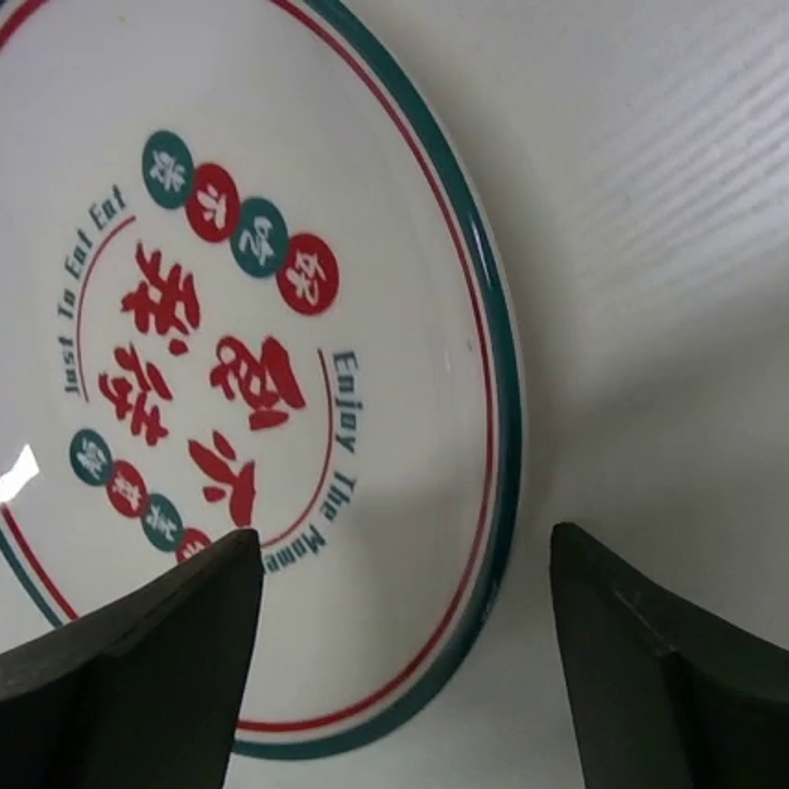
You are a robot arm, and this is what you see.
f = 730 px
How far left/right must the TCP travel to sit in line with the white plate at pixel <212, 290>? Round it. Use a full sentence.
Taken left-right from the claw, the white plate at pixel <212, 290> is located 0.05 m left.
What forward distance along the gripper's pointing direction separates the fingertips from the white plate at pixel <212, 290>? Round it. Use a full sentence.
In the gripper's forward direction, the gap from the tips to the white plate at pixel <212, 290> measures 0.07 m.
